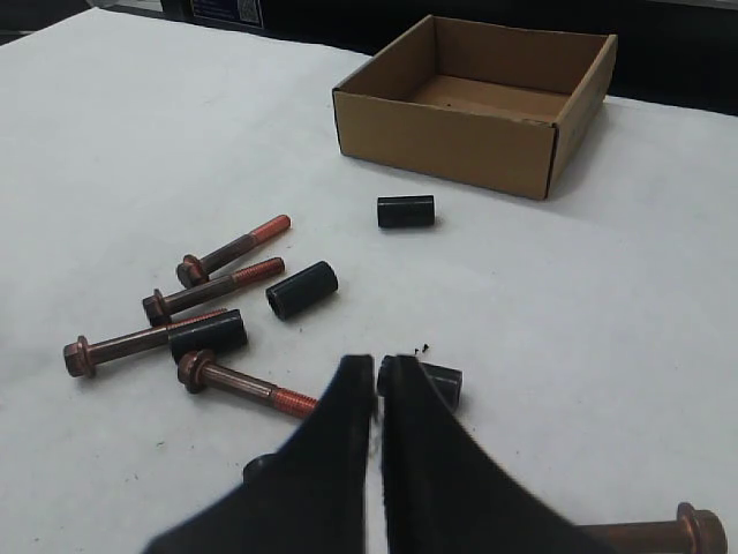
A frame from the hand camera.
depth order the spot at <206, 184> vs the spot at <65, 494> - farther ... the spot at <206, 184>
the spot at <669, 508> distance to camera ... 0.196 m
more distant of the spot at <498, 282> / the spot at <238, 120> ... the spot at <238, 120>
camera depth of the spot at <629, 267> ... 0.289 m
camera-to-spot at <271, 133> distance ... 0.428 m
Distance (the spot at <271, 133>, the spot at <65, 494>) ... 0.282 m
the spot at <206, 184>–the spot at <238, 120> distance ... 0.091 m
